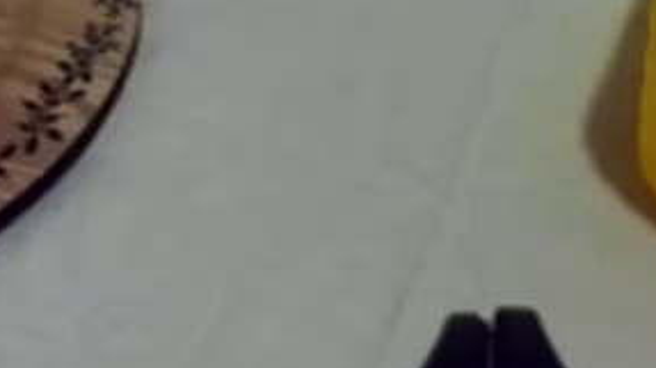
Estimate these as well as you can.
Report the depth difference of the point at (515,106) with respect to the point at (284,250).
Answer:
64 millimeters
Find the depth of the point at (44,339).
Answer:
284 millimeters
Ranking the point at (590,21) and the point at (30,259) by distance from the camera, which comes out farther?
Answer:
the point at (590,21)
